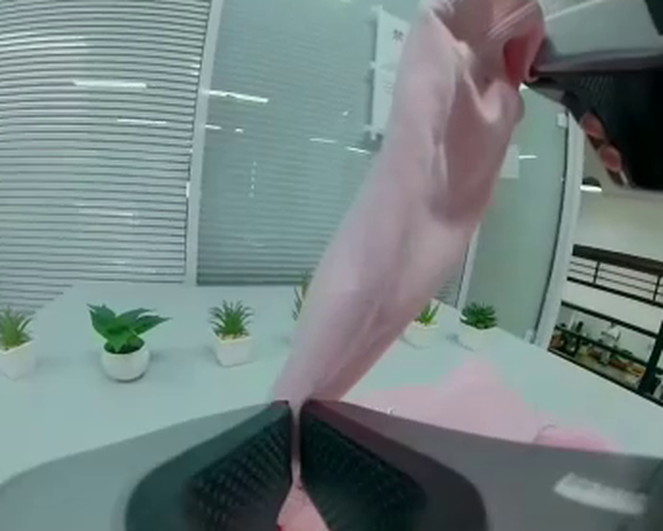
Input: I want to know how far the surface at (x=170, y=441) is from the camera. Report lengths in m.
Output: 0.069m.
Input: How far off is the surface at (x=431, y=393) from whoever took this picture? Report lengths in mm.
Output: 390mm.
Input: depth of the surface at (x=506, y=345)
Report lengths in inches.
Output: 22.5in.
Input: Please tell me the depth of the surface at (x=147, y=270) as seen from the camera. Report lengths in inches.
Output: 28.0in.
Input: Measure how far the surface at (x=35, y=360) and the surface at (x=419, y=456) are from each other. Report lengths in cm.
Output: 46.8cm.
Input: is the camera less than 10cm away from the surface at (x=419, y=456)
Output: Yes.
